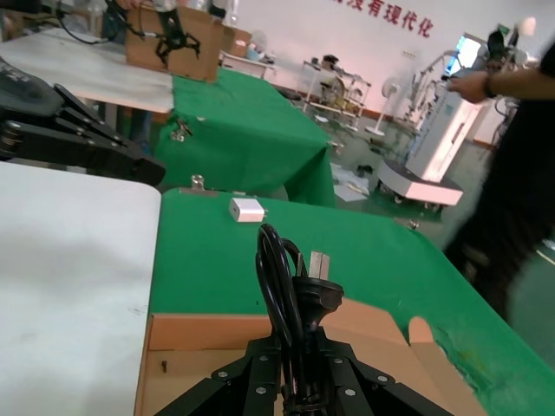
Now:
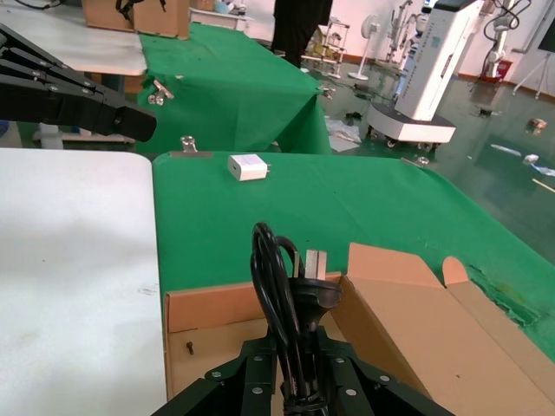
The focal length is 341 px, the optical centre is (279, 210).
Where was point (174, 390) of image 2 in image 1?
[144, 400]
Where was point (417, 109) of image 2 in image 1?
[427, 170]
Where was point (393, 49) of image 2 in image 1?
[411, 110]
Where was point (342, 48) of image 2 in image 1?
[362, 104]
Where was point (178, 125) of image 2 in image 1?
[192, 161]
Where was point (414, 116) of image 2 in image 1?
[423, 176]
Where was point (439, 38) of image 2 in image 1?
[452, 107]
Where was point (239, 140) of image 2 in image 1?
[246, 182]
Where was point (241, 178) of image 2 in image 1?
[239, 219]
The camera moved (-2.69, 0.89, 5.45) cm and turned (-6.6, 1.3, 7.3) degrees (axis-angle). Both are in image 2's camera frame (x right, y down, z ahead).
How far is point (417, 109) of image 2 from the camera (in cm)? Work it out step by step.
In image 1: (427, 170)
Lens distortion: small
Corrected for the turn = (427, 170) rotated by (6.6, -1.3, -7.3) degrees = (412, 112)
Parallax in x = 412 - 417 = -5 px, too small to triangulate
Depth: about 290.3 cm
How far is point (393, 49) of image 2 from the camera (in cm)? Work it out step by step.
In image 1: (411, 110)
Lens distortion: small
Corrected for the turn = (411, 110) rotated by (6.6, -1.3, -7.3) degrees = (391, 50)
Parallax in x = 391 - 393 = -2 px, too small to triangulate
Depth: about 614.1 cm
